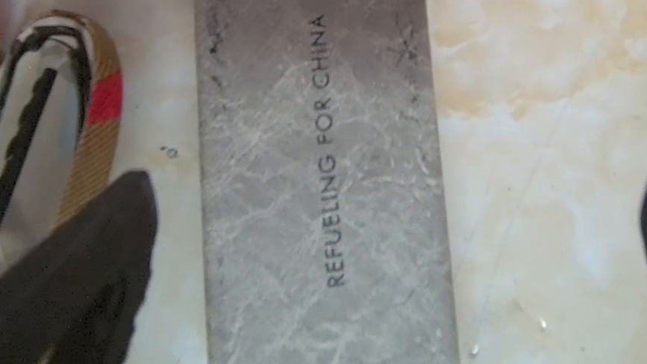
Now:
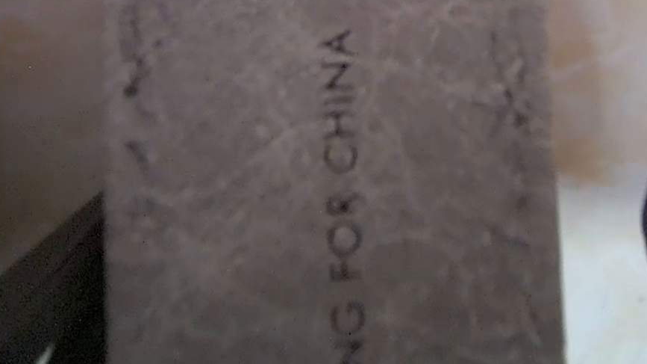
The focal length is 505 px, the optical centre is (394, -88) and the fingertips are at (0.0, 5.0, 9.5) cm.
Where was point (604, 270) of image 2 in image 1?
[485, 171]
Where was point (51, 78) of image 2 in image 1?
[142, 65]
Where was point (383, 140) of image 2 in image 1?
[342, 70]
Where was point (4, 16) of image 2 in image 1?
[115, 26]
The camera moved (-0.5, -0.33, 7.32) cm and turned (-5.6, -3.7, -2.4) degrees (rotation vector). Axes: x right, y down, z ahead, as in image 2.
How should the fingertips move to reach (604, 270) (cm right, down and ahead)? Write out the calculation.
Match in image 1: (485, 171)
Lens distortion: small
Without the rotation = (485, 171) rotated by (5.6, 3.7, 2.4) degrees = (505, 118)
Parallax in y = 118 − 270 = -152 px
Pixels from centre = 118 − (-88) = 206 px
Depth = (focal length × move down − pixels from centre × move ahead) ÷ parallax = (505 × (-0.33) − 206 × 7.32) ÷ (-152) = (-166.65 − 1507.92) ÷ (-152) = -1674.57 ÷ (-152) = 11.0 cm
Right of the camera ≈ 4.6 cm
Down from the camera ≈ 7.3 cm
From the fingertips = (right, down, depth) − fingertips = (4.6, 7.3, 11.0) − (0.0, 5.0, 9.5) = (4.6, 2.3, 1.5) cm
Between the fingers? no
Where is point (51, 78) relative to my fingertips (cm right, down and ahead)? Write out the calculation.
Match in image 1: (142, 65)
Lens distortion: small
Without the rotation = (142, 65) rotated by (5.6, 3.7, 2.4) degrees = (182, 0)
Parallax in x = 182 − 51 = 131 px
Pixels from centre = 182 − 394 = -212 px
Depth = (focal length × move right − pixels from centre × move ahead) ÷ parallax = (505 × (-0.5) − (-212) × 7.32) ÷ 131 = (-252.5 − (-1551.84)) ÷ 131 = 1299.34 ÷ 131 = 9.9 cm
Right of the camera ≈ -6.8 cm
Down from the camera ≈ 3.1 cm
From the fingertips = (right, down, depth) − fingertips = (-6.8, 3.1, 9.9) − (0.0, 5.0, 9.5) = (-6.8, -1.9, 0.4) cm
Between the fingers? no
